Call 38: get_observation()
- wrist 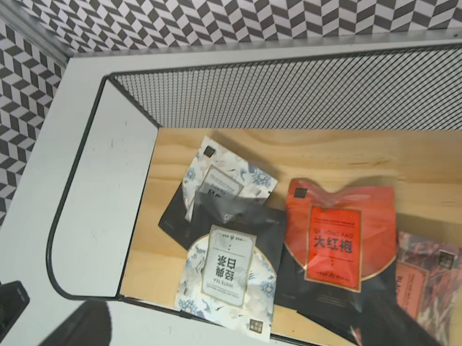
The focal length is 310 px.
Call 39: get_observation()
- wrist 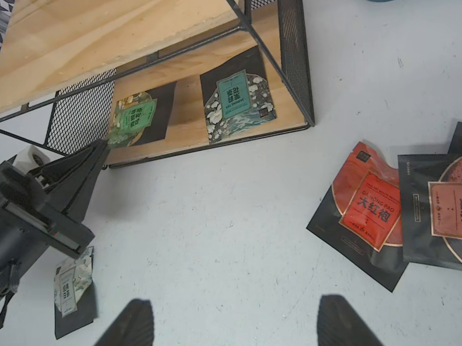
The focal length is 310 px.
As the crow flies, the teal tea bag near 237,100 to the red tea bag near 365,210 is 15.5 cm.
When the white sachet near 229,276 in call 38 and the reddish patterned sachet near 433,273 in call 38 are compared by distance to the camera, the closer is the reddish patterned sachet.
